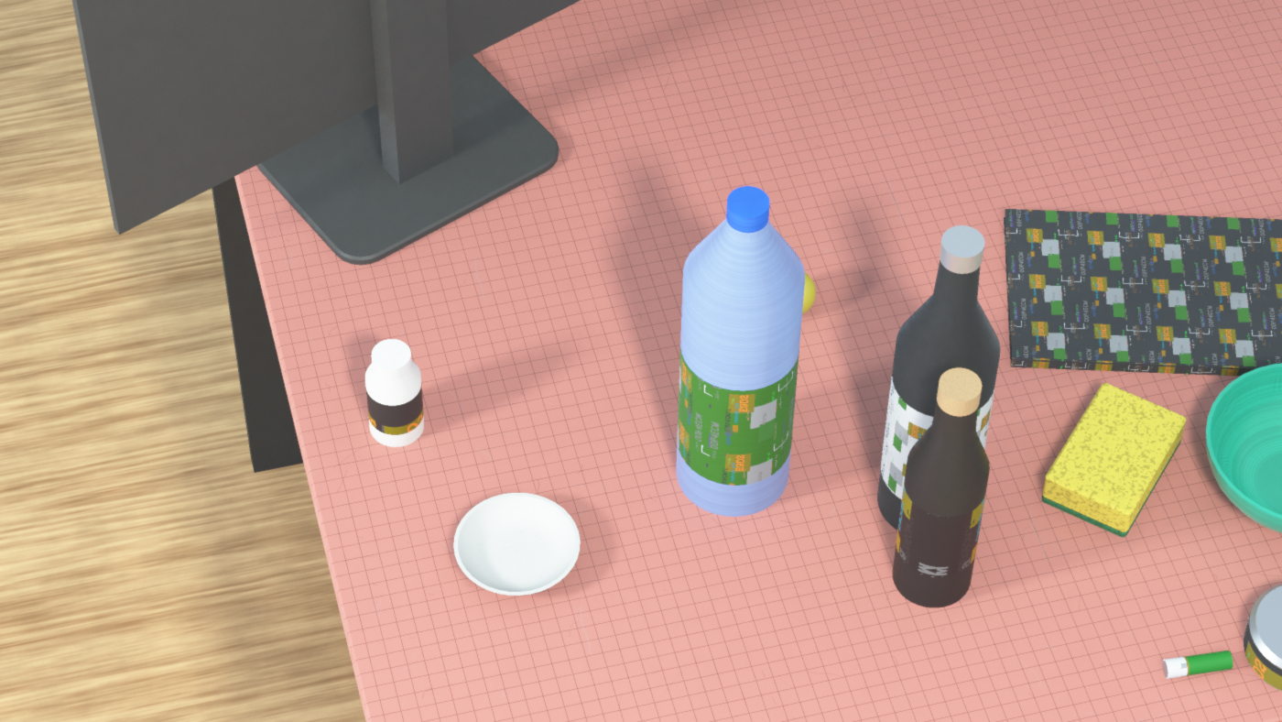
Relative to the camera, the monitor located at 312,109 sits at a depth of 2.42 m.
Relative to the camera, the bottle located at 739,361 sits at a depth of 2.17 m.
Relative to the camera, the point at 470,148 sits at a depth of 2.54 m.
